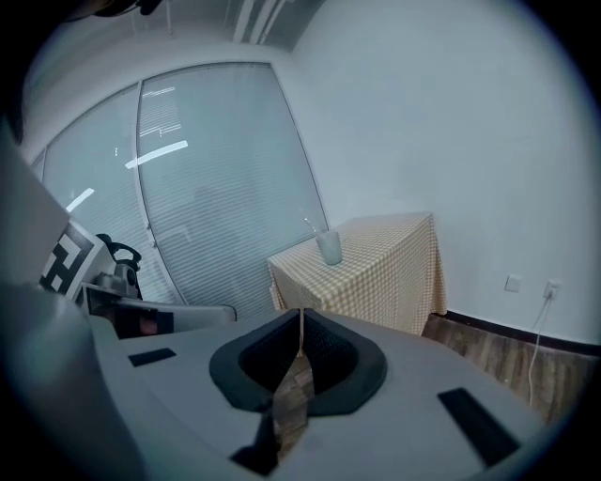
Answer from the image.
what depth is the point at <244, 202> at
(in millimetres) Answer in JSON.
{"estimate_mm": 783}
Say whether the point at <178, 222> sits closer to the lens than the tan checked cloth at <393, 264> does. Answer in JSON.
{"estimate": false}
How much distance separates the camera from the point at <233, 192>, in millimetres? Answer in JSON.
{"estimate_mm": 750}
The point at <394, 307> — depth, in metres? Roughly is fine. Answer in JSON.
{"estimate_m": 0.45}
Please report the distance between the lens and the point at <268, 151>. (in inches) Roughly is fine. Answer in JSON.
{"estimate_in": 32}
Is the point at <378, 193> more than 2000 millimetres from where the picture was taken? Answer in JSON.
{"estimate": false}
